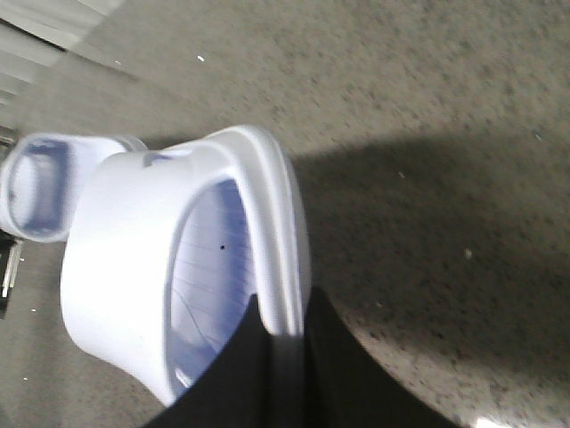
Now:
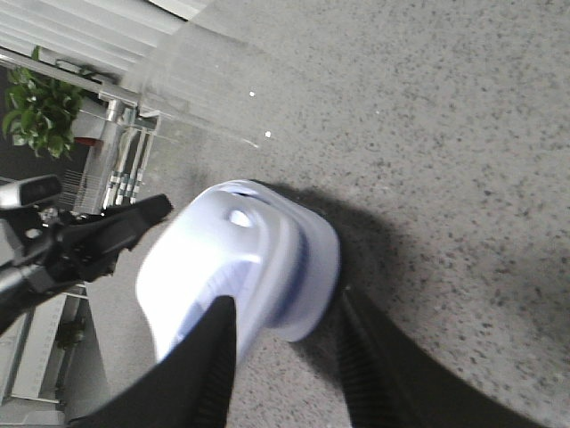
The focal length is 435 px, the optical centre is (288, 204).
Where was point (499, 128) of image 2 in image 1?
[357, 65]
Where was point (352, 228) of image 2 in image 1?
hidden
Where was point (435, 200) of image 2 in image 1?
[321, 124]
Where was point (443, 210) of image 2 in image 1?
[327, 129]
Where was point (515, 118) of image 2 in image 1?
[366, 56]
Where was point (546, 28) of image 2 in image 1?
out of view
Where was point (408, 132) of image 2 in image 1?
[296, 85]
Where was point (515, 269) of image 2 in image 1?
[378, 147]
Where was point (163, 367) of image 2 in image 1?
on the gripper
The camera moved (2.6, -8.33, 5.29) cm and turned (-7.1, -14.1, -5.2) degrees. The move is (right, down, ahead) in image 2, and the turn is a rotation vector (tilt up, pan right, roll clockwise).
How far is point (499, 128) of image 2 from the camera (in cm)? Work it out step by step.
In image 1: (357, 65)
Lens distortion: small
Corrected for the turn = (357, 65) rotated by (7.1, 14.1, 5.2) degrees = (498, 2)
Shift in y = 2 - 128 = -126 px
Pixels from centre = 2 - 204 = -202 px
Depth = (focal length · move down - pixels from centre · move ahead) / shift = (435 · (-8.33) - (-202) · 5.29) / (-126) = (-3623.55 - (-1068.58)) / (-126) = -2554.97 / (-126) = 20.3 cm
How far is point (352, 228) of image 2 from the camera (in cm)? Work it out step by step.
In image 1: hidden, so can't triangulate
Depth ≈ 27.3 cm
